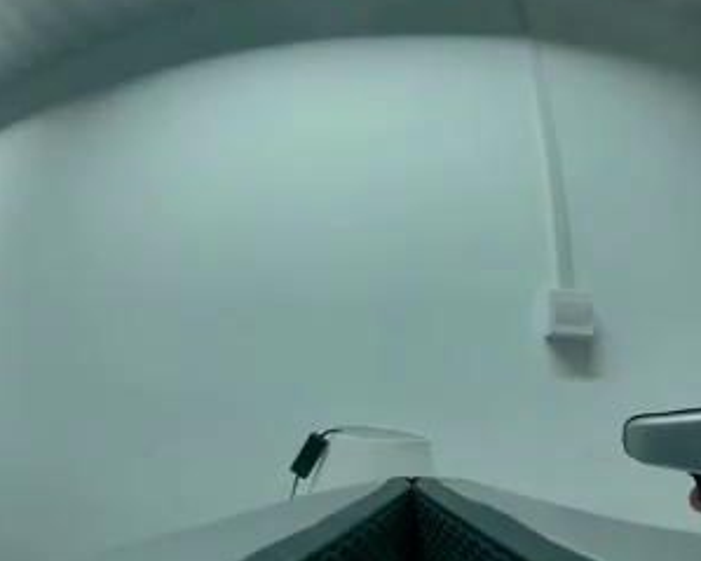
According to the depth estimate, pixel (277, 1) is 1.149 m from the camera.
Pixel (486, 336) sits 0.628 m from the camera.
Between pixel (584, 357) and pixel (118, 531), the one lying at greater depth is pixel (118, 531).
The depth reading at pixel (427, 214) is 0.737 m.
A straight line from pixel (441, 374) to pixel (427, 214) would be 0.337 m long.
